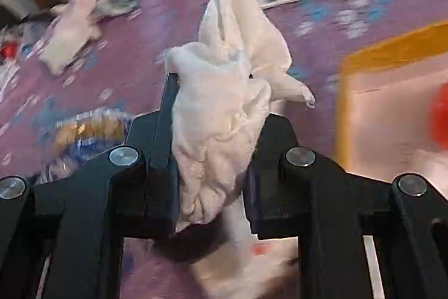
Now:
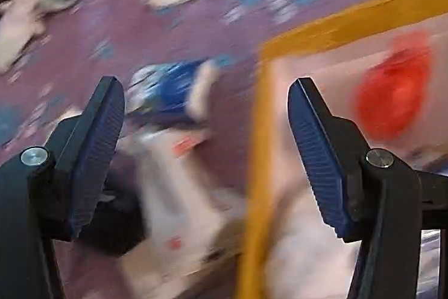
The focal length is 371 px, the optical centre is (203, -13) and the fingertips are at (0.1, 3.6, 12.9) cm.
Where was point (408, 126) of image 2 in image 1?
out of view
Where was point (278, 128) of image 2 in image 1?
[357, 139]
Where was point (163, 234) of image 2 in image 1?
[244, 239]
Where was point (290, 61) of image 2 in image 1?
[368, 75]
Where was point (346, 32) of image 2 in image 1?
[420, 50]
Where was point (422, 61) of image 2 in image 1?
out of view
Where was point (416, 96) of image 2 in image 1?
out of view
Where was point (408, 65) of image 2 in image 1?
out of view
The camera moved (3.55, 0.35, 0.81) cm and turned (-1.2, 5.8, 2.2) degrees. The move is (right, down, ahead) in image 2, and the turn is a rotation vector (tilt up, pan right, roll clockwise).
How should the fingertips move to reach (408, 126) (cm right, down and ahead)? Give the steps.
Same point in image 1: out of view, so can't triangulate
Estimated depth ~ 18.6 cm
Right of the camera ~ 12.2 cm
Down from the camera ~ 8.3 cm
Offset = (right, down, depth) - fingertips = (12.2, 8.3, 18.6) - (0.1, 3.6, 12.9) = (12.1, 4.7, 5.7) cm
Between the fingers? no
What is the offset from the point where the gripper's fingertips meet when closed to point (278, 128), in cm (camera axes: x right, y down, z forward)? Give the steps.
Same point in image 1: (357, 139)
Lens distortion: too large to triangulate
Estimated depth ~ 22.5 cm
Right of the camera ~ 4.9 cm
Down from the camera ~ 9.1 cm
Offset = (right, down, depth) - fingertips = (4.9, 9.1, 22.5) - (0.1, 3.6, 12.9) = (4.8, 5.5, 9.6) cm
Between the fingers? no
